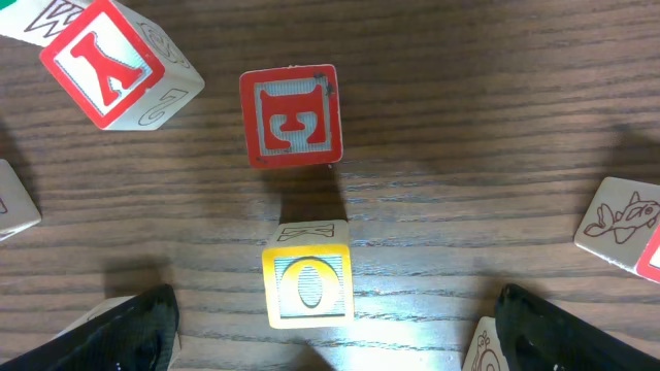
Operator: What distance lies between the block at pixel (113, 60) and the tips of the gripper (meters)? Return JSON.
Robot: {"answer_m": 0.098}
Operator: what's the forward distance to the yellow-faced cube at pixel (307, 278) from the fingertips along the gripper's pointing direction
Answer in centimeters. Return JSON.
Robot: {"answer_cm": 1.4}
